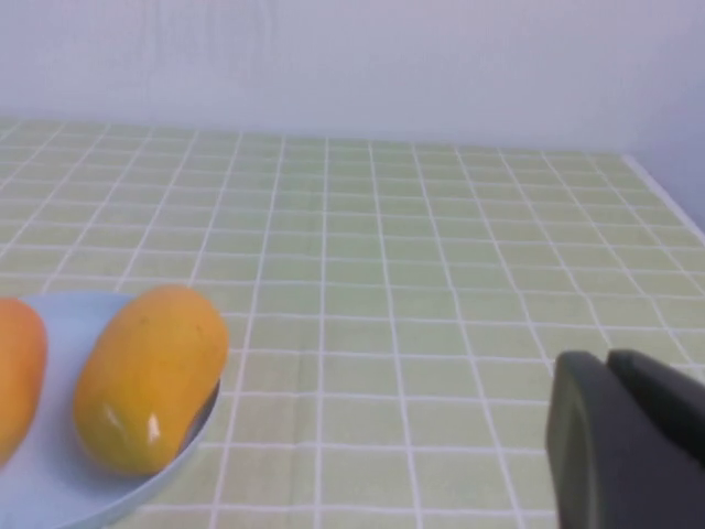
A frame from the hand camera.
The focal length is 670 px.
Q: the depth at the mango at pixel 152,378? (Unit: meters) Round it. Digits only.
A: 0.33
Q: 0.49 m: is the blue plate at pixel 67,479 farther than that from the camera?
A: No
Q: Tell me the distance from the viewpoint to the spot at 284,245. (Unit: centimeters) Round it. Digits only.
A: 55
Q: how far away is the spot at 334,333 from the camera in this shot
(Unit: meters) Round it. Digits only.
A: 0.45
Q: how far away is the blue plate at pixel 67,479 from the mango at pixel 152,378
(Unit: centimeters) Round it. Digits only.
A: 7
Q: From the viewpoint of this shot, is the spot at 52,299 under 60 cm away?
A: Yes
